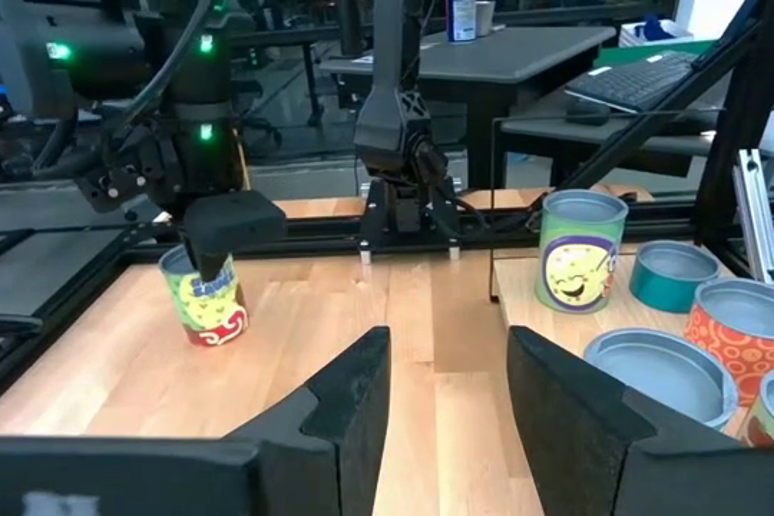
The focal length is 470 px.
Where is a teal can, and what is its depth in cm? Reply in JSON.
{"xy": [582, 212], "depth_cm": 37.9}
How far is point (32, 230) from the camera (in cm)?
262.4
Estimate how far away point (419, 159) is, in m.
0.500
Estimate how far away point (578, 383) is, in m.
0.075
